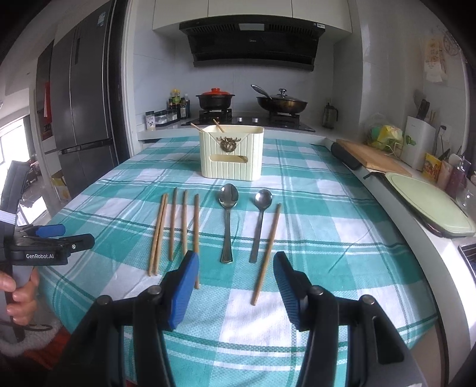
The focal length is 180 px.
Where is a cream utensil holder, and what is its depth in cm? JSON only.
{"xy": [232, 155], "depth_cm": 44.3}
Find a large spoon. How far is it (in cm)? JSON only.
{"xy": [228, 194], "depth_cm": 38.3}
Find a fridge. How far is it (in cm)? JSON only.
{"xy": [88, 126], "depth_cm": 84.4}
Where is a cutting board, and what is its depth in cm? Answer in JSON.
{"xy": [372, 159], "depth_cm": 46.5}
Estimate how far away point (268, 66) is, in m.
1.069
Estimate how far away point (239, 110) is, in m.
1.297
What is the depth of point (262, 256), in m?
0.263
